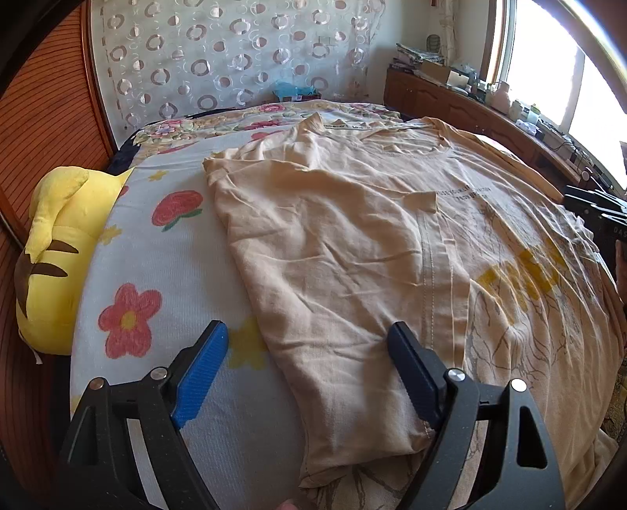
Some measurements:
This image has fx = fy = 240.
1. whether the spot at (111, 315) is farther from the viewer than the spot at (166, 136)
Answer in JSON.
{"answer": false}
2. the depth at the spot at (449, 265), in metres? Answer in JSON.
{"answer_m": 0.128}
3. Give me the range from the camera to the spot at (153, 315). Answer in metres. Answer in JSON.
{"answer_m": 0.116}
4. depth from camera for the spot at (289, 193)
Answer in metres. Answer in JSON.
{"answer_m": 0.168}
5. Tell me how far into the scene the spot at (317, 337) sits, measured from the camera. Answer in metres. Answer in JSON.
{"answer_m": 0.108}
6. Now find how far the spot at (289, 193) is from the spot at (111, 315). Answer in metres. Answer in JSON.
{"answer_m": 0.148}
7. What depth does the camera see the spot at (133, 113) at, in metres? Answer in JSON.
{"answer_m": 1.201}
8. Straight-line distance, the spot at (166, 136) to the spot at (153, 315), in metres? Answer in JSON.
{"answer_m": 1.050}
